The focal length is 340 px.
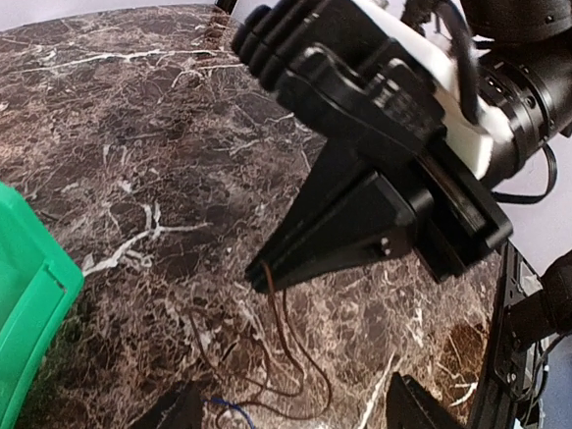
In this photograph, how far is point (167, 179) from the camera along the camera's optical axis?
0.905 feet

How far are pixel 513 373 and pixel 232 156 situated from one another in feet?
1.35

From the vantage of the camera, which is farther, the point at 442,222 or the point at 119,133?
the point at 119,133

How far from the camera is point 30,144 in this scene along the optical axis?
8.96 inches

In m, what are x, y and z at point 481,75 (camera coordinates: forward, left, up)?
(0.124, -0.087, 0.063)

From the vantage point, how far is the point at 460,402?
0.27m

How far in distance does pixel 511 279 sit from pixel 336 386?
37.5 centimetres

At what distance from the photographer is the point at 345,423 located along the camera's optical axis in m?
0.21

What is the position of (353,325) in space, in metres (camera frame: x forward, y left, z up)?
(0.271, -0.057, -0.094)

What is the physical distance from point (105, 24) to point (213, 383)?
0.47 meters

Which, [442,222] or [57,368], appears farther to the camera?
[57,368]

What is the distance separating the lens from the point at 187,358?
198 mm

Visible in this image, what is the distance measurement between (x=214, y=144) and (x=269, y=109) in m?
0.12

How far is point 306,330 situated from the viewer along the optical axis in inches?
9.83

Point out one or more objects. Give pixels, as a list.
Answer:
- thin dark brown cable (297, 366)

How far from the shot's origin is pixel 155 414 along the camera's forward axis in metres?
0.07

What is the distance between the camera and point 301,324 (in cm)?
25.1

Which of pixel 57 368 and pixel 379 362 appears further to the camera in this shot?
pixel 379 362
